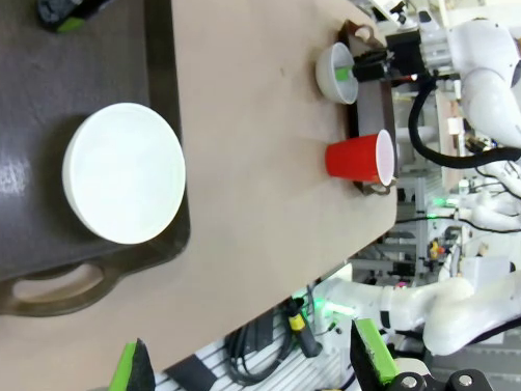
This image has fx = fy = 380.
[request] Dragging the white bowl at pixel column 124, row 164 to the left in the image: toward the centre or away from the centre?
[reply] away from the centre
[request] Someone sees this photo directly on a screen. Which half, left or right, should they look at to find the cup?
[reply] right
